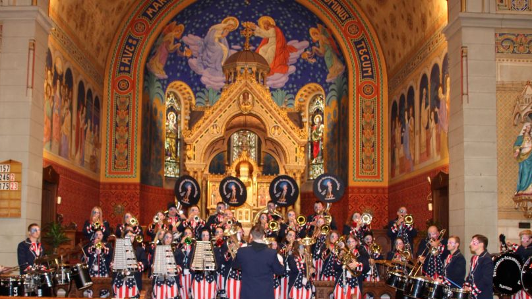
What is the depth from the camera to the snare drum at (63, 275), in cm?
928.9
